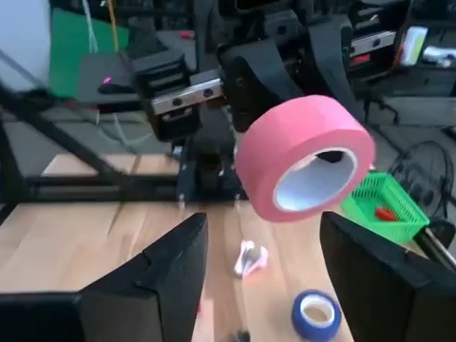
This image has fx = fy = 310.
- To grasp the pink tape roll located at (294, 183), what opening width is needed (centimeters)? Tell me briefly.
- 5.5 centimetres or so.
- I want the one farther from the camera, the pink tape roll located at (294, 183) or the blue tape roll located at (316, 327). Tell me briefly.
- The blue tape roll is more distant.
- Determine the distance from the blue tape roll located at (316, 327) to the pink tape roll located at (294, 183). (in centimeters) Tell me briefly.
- I get 29.5 centimetres.
